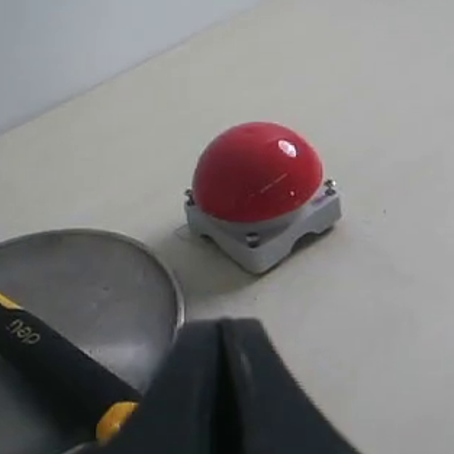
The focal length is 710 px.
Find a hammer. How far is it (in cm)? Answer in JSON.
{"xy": [60, 370], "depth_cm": 37.9}
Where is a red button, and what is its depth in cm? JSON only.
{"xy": [260, 170], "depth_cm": 45.9}
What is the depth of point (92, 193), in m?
0.580
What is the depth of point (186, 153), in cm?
60.7
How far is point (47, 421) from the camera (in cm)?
39.5
